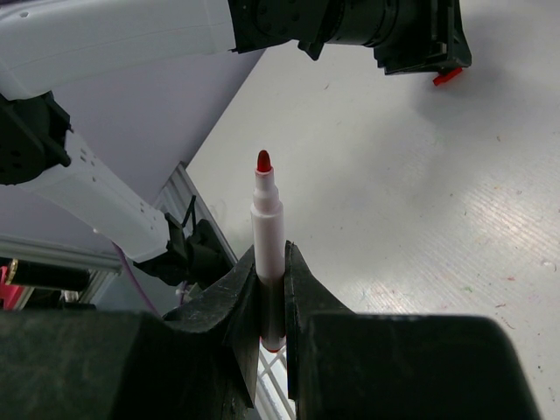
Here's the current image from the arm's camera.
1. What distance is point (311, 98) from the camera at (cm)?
Looks like 57.4 cm.
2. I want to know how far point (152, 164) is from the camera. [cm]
I'd say 75.9 cm.
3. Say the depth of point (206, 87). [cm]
Around 71.8 cm.
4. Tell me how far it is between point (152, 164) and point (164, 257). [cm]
Around 34.6 cm, point to point.
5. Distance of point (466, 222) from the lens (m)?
I'd say 0.365 m.
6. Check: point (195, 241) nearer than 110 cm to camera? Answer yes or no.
yes
